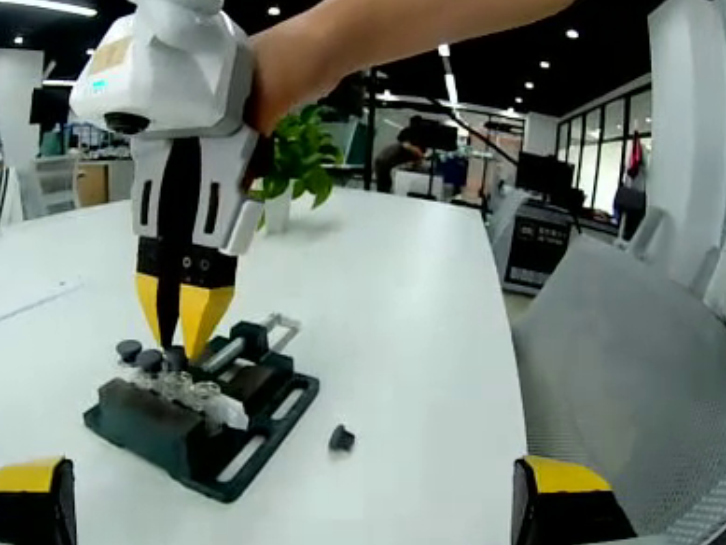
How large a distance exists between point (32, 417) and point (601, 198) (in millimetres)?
5526

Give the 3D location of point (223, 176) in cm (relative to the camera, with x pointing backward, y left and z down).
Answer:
(-18.7, 6.9, -4.9)

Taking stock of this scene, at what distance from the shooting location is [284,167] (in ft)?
2.61

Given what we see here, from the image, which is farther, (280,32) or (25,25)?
(25,25)

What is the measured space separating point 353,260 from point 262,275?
0.20 metres

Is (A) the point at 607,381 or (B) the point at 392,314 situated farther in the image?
(B) the point at 392,314

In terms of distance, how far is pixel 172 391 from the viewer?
217 mm

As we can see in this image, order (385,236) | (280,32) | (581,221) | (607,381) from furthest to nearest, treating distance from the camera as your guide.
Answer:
(581,221)
(385,236)
(607,381)
(280,32)

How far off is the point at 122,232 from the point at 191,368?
672 millimetres

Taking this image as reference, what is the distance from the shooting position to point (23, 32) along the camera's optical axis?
3.12m

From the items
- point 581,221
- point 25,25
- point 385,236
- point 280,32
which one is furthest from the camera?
point 25,25

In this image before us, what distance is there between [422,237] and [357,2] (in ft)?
2.81

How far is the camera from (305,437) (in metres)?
0.27

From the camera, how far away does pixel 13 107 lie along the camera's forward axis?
3.55 meters

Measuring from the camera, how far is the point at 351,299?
0.55m

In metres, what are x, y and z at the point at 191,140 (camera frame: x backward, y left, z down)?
(-0.199, 0.093, -0.076)

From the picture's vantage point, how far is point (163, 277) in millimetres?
205

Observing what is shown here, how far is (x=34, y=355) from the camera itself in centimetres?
28.0

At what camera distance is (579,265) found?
44.2 centimetres

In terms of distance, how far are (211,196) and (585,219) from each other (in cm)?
311.2

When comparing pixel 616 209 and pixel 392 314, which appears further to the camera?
pixel 616 209

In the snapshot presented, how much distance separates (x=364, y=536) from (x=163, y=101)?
0.24m

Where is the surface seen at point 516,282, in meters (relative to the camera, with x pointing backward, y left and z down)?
(-2.965, -1.213, 0.065)
